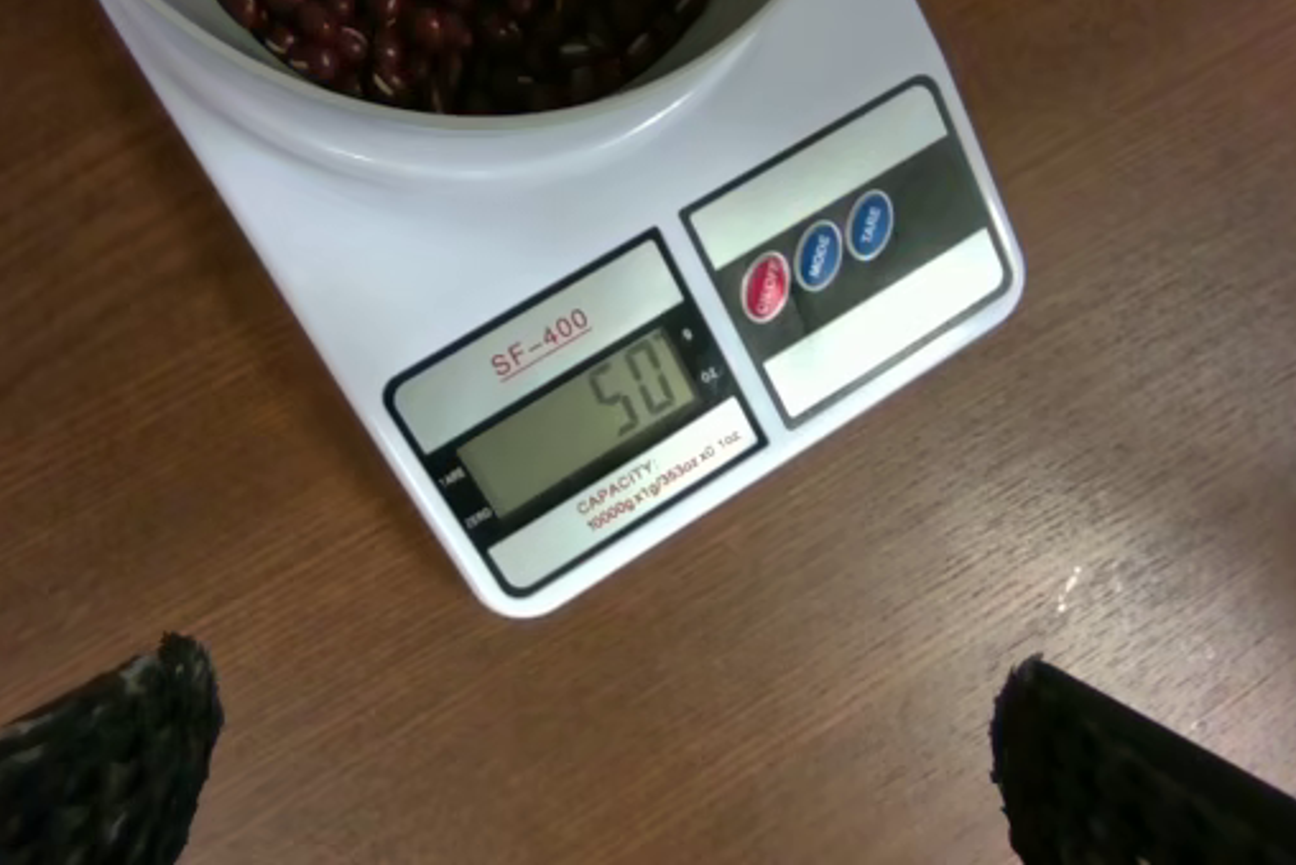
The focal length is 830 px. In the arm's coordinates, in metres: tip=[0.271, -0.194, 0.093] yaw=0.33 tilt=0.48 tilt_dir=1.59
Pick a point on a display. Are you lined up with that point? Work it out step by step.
Display: at (628, 391)
Spot straight below the gripper: (554, 564)
Error right in the image ≈ 0.015 m
Error up in the image ≈ 0.038 m
Image right, in the arm's axes = (cos(yaw), sin(yaw)) = (cos(0.33), sin(0.33)) = (0.946, 0.324)
Image up, in the arm's axes = (-sin(yaw), cos(yaw)) = (-0.324, 0.946)
Move = error right × image right + error up × image up = 0.015 × (0.946, 0.324) + 0.038 × (-0.324, 0.946) = (0.002, 0.041) m
Goal = tip + move = (0.271, -0.194) + (0.002, 0.041) = (0.273, -0.153) m
Distance to move = √(0.002² + 0.041²) = 0.041 m
Lined up (within 0.02 m)? 0.041 ≥ 0.02, so no
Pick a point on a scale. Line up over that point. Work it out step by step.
Scale: at (616, 289)
Spot straight below the gripper: (554, 564)
Error right in the image ≈ 0.012 m
Error up in the image ≈ 0.059 m
Image right, in the arm's axes = (cos(yaw), sin(yaw)) = (cos(0.33), sin(0.33)) = (0.946, 0.324)
Image up, in the arm's axes = (-sin(yaw), cos(yaw)) = (-0.324, 0.946)
Move = error right × image right + error up × image up = 0.012 × (0.946, 0.324) + 0.059 × (-0.324, 0.946) = (-0.008, 0.060) m
Goal = tip + move = (0.271, -0.194) + (-0.008, 0.060) = (0.263, -0.134) m
Distance to move = √((-0.008)² + 0.060²) = 0.061 m
Lined up to begin with (within 0.02 m)? 0.061 ≥ 0.02, so no
